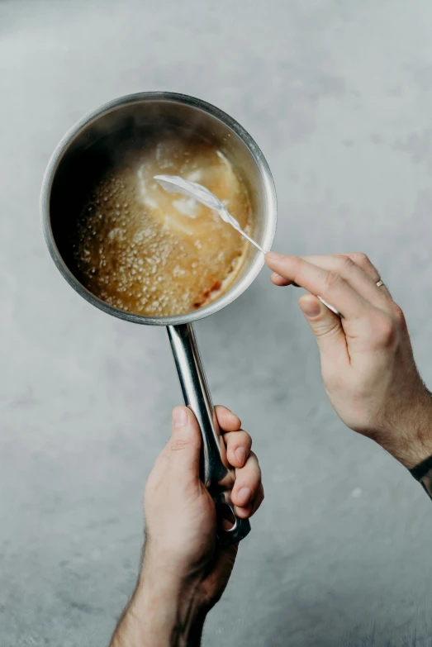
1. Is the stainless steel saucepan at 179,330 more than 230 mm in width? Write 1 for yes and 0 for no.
0
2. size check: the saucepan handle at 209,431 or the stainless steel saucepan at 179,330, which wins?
the stainless steel saucepan
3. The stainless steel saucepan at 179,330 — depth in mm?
660 mm
